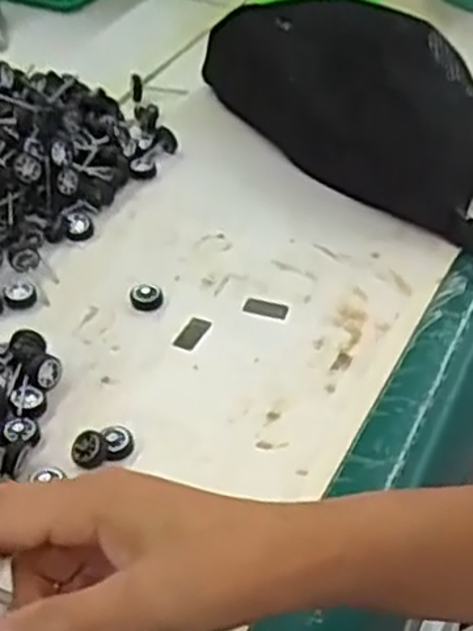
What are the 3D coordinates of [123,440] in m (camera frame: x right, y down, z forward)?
(-0.060, 0.068, 0.468)

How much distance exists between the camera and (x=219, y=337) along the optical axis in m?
0.539

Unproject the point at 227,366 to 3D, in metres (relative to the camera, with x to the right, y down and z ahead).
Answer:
(-0.005, 0.032, 0.519)

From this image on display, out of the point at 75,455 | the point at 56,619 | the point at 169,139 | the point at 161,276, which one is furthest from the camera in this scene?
the point at 169,139

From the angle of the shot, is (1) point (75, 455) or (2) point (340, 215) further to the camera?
(2) point (340, 215)

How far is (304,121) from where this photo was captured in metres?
0.652

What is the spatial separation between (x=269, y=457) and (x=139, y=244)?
0.699ft

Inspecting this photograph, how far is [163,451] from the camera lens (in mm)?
470

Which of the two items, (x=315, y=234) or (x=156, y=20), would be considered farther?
(x=156, y=20)

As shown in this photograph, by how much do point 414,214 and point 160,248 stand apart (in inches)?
7.05

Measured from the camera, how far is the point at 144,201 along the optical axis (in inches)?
25.66

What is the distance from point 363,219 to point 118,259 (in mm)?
174

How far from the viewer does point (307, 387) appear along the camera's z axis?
0.502m

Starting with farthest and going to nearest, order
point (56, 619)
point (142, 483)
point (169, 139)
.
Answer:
point (169, 139), point (142, 483), point (56, 619)

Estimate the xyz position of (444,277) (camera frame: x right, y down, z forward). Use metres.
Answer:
(0.139, -0.025, 0.573)

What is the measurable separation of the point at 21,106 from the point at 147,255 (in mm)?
153

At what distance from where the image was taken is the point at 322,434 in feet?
1.541

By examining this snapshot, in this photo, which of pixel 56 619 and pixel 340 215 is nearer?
pixel 56 619

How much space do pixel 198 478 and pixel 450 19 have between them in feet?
2.094

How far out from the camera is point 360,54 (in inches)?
24.49

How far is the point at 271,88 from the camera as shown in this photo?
0.677 meters

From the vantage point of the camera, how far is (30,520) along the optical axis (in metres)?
0.302

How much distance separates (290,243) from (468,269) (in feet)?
0.406
